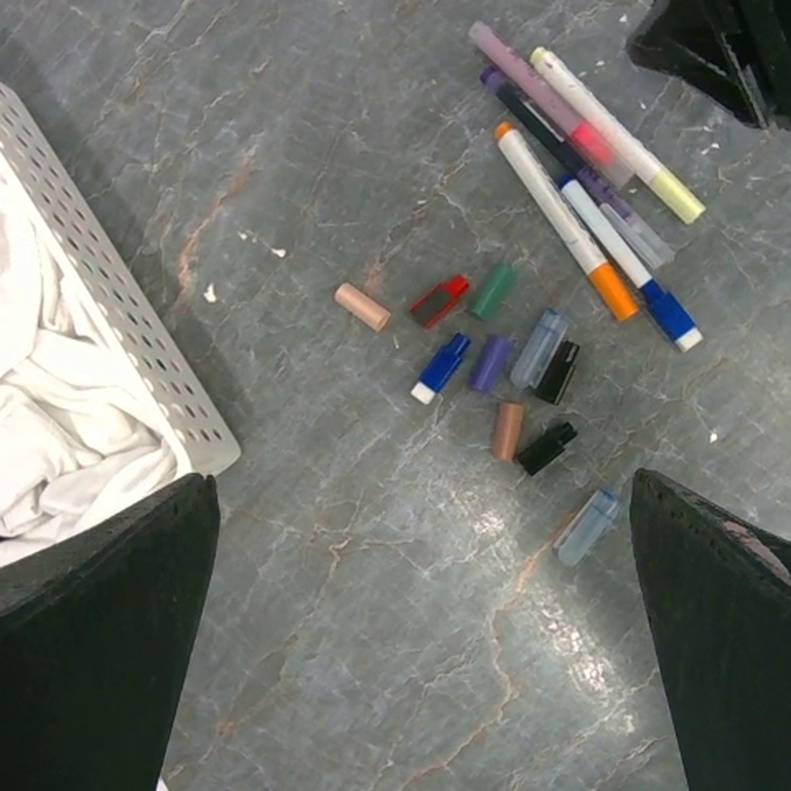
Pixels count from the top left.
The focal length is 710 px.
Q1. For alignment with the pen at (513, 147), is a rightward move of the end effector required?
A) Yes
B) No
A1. A

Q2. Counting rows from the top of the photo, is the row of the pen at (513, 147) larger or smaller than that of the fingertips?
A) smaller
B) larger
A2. A

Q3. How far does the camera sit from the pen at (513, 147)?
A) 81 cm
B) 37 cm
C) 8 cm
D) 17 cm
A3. B

